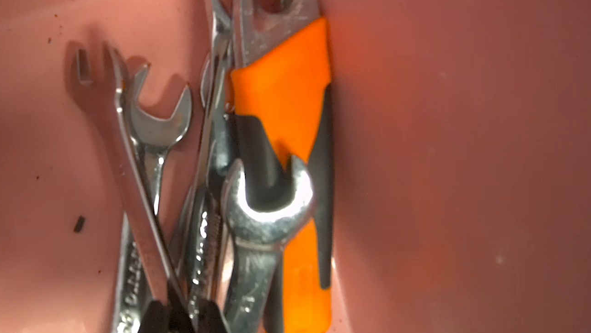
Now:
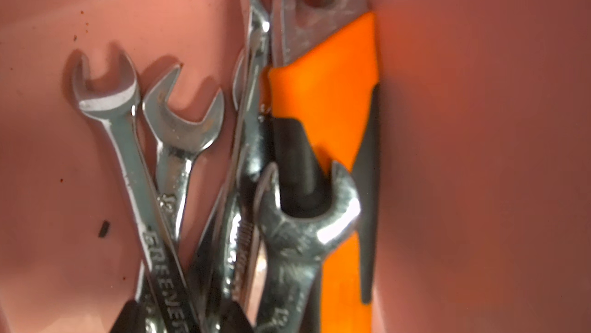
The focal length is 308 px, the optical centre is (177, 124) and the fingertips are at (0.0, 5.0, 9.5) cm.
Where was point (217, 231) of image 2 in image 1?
[188, 224]
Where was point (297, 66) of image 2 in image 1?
[256, 67]
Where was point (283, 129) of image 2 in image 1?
[245, 126]
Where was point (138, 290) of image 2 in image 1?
[119, 283]
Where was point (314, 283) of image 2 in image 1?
[276, 271]
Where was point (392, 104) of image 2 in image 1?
[344, 102]
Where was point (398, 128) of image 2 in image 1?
[351, 125]
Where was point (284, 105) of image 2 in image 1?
[245, 103]
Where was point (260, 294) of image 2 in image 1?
[228, 283]
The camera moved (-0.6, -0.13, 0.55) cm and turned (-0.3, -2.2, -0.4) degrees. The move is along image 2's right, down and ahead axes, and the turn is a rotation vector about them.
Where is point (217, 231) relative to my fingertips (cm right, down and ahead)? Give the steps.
In image 1: (188, 224)
Lens distortion: small
Without the rotation = (188, 224) rotated by (0.3, 2.2, 0.4) degrees = (199, 223)
Shift in x = 199 - 217 = -18 px
Pixels from centre = 199 - 177 = 22 px
Depth = (focal length * move right - pixels from centre * move ahead) / shift = (308 * (-0.6) - 22 * 0.55) / (-18) = (-184.8 - 12.1) / (-18) = -196.9 / (-18) = 10.9 cm
Right of the camera: about 1.4 cm
Down from the camera: about 3.5 cm
Offset = (right, down, depth) - fingertips = (1.4, 3.5, 10.9) - (0.0, 5.0, 9.5) = (1.4, -1.5, 1.4) cm
If I closed now, would that point be between the fingertips? no
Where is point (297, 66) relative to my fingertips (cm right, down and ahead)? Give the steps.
In image 1: (256, 67)
Lens distortion: small
Without the rotation = (256, 67) rotated by (0.3, 2.2, 0.4) degrees = (269, 65)
Shift in x = 269 - 297 = -28 px
Pixels from centre = 269 - 177 = 92 px
Depth = (focal length * move right - pixels from centre * move ahead) / shift = (308 * (-0.6) - 92 * 0.55) / (-28) = (-184.8 - 50.6) / (-28) = -235.4 / (-28) = 8.4 cm
Right of the camera = (x - centre x) * depth / focal length = (297 - 177) * 8.4 / 308 = 3.3 cm
Down from the camera = (y - centre y) * depth / focal length = (66 - 124) * 8.4 / 308 = -1.6 cm
Offset = (right, down, depth) - fingertips = (3.3, -1.6, 8.4) - (0.0, 5.0, 9.5) = (3.3, -6.6, -1.1) cm
If I closed now, would that point be between the fingertips? no
